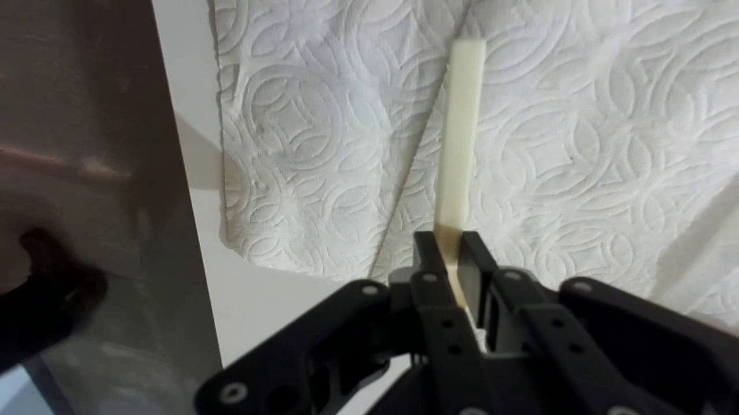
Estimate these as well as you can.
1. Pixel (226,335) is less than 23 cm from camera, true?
No
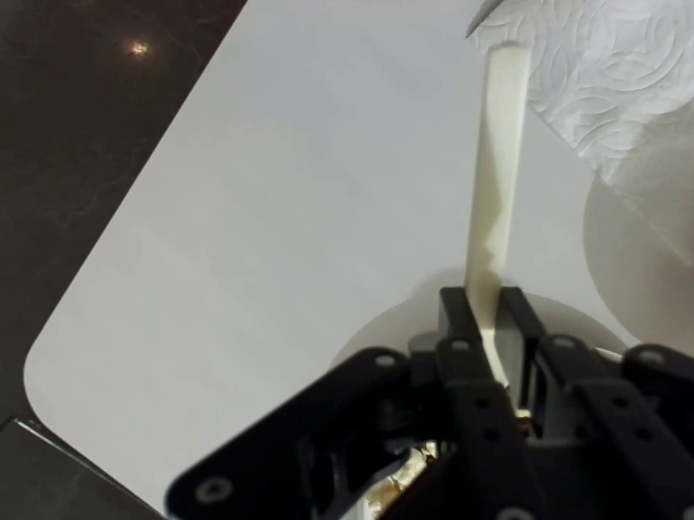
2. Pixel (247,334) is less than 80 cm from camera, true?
Yes
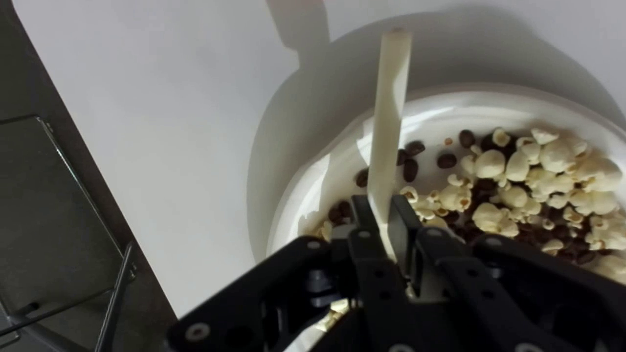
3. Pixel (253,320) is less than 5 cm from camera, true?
No
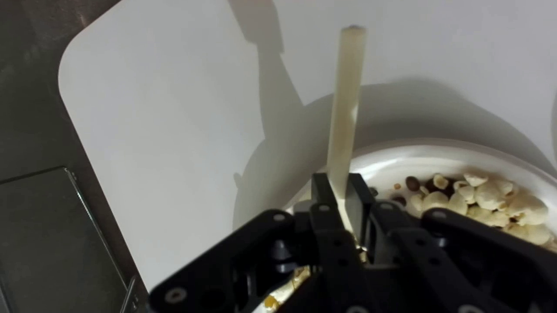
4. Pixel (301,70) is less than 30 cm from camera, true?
Yes
